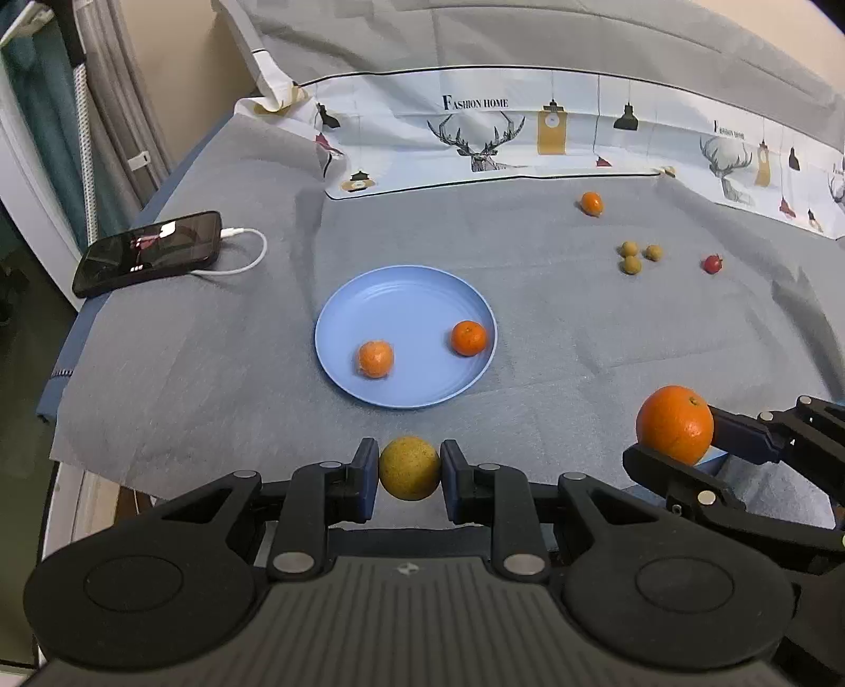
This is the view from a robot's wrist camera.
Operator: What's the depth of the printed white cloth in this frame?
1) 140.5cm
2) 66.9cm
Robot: 2
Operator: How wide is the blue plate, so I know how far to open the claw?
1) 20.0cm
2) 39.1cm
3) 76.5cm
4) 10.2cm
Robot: 1
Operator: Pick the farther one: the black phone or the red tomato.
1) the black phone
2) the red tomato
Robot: 2
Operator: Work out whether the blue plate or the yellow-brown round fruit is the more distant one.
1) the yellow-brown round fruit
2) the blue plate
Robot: 2
